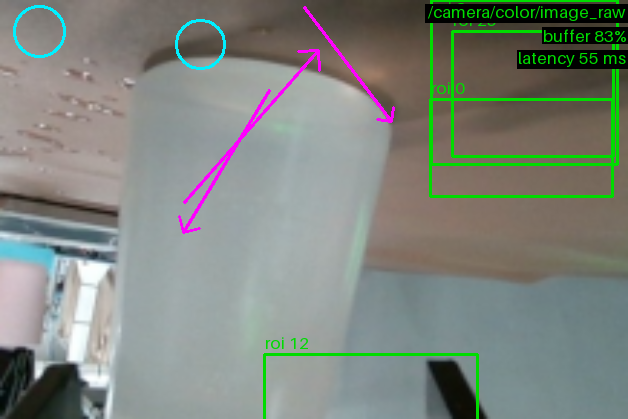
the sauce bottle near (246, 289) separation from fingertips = 4 centimeters
